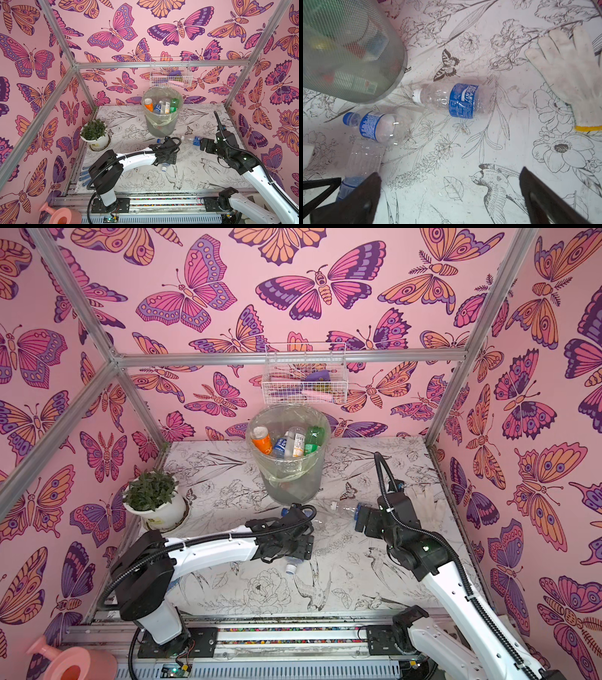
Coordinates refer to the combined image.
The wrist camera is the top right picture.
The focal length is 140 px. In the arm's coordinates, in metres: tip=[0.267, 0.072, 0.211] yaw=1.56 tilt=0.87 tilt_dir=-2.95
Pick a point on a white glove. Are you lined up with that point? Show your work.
White glove: at (576, 73)
Going straight down, the gripper lands at: (475, 168)
Error right in the image ≈ 0.212 m
Error up in the image ≈ 0.166 m
Image right, in the arm's axes = (cos(yaw), sin(yaw)) = (cos(1.56), sin(1.56)) = (0.011, 1.000)
Image up, in the arm's axes = (-sin(yaw), cos(yaw)) = (-1.000, 0.011)
Move = error right · image right + error up · image up = 0.212 · (0.011, 1.000) + 0.166 · (-1.000, 0.011) = (-0.164, 0.214) m
New position = tip + move = (0.267, 0.072) + (-0.164, 0.214) = (0.103, 0.286) m
Distance to move = √((-0.164)² + 0.214²) = 0.270 m
Lined up (within 0.02 m)? 0.270 ≥ 0.02, so no
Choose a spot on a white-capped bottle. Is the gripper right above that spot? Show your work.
White-capped bottle: at (461, 100)
Going straight down, the gripper lands at: (475, 168)
Error right in the image ≈ -0.014 m
Error up in the image ≈ 0.108 m
Image right, in the arm's axes = (cos(yaw), sin(yaw)) = (cos(1.56), sin(1.56)) = (0.011, 1.000)
Image up, in the arm's axes = (-sin(yaw), cos(yaw)) = (-1.000, 0.011)
Move = error right · image right + error up · image up = -0.014 · (0.011, 1.000) + 0.108 · (-1.000, 0.011) = (-0.108, -0.013) m
New position = tip + move = (0.267, 0.072) + (-0.108, -0.013) = (0.159, 0.059) m
Distance to move = √((-0.108)² + (-0.013)²) = 0.109 m
Lined up (within 0.02 m)? 0.109 ≥ 0.02, so no
